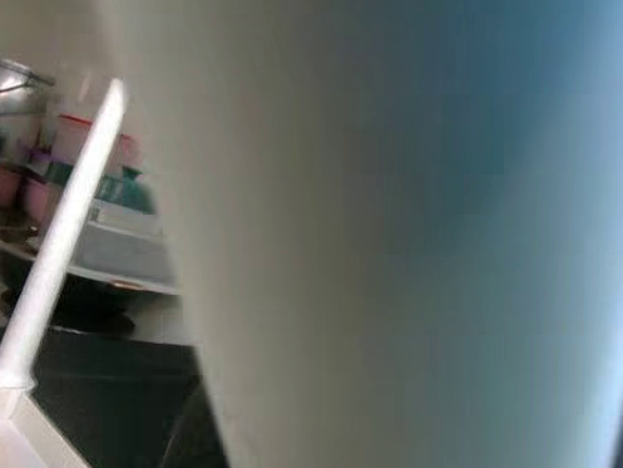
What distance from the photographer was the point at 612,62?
0.161 ft

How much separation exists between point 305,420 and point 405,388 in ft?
0.040

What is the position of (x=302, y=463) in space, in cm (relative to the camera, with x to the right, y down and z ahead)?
(-0.1, 2.5, 5.6)

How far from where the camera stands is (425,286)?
4.8cm

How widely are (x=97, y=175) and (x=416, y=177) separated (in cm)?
54.3

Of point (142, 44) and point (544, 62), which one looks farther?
point (142, 44)

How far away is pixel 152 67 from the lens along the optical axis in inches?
2.77

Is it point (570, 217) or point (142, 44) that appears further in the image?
point (142, 44)

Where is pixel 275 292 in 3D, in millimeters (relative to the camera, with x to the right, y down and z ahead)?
(-4, 6, 54)

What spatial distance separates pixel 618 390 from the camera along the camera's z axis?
57 mm

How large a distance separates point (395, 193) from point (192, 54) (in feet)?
0.095

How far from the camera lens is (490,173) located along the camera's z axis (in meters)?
0.046

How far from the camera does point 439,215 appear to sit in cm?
4.6

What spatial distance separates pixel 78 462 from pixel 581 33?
0.501 metres

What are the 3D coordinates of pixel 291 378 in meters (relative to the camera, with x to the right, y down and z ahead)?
(-0.002, 0.016, 0.055)

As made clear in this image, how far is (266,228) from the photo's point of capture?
2.07 inches

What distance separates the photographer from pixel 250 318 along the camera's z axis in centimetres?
5.7

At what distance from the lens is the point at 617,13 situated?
0.162ft

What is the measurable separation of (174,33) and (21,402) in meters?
0.533

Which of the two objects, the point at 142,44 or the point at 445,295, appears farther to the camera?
the point at 142,44

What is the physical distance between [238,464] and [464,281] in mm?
37
